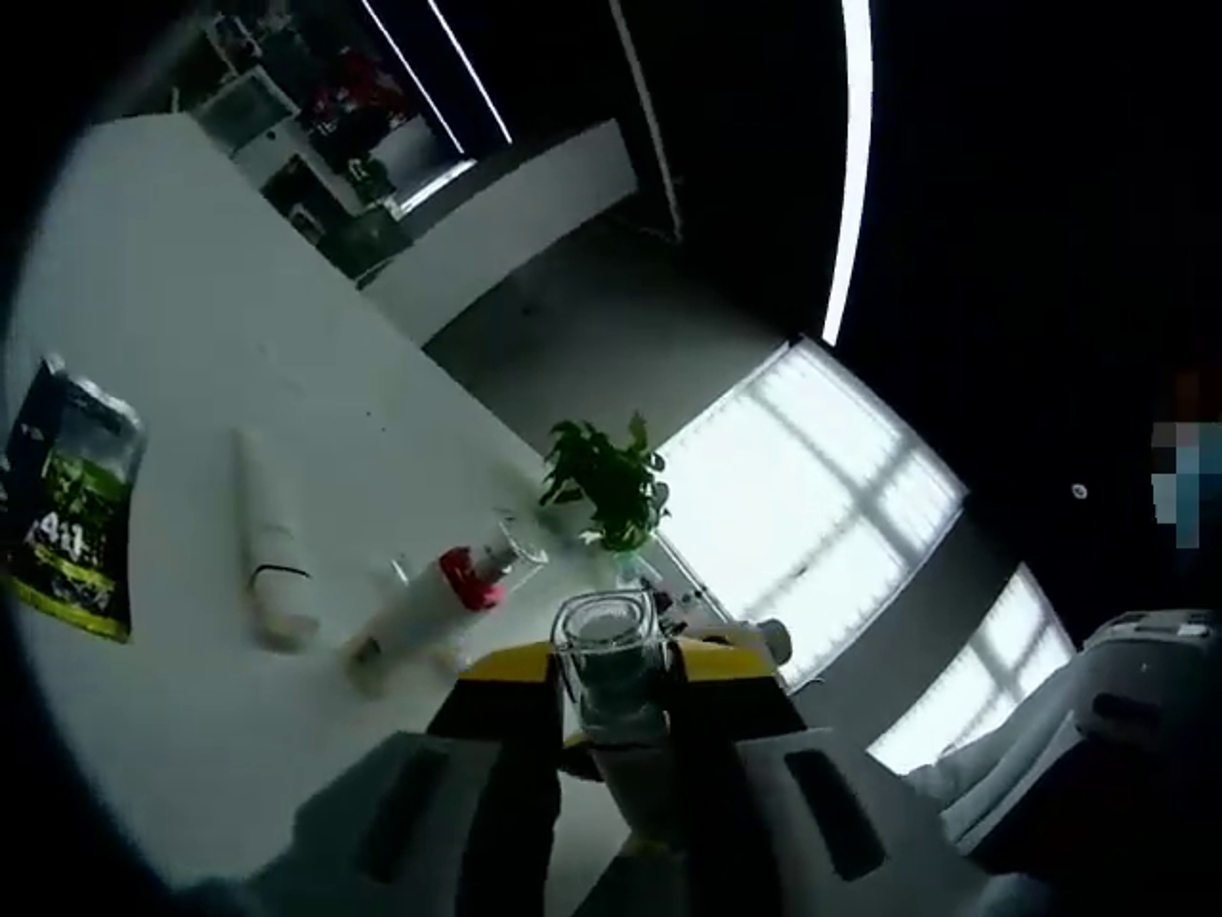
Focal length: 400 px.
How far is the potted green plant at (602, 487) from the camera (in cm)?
106.9
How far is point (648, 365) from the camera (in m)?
2.91
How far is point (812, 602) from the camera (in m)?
2.12
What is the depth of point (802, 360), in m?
2.74
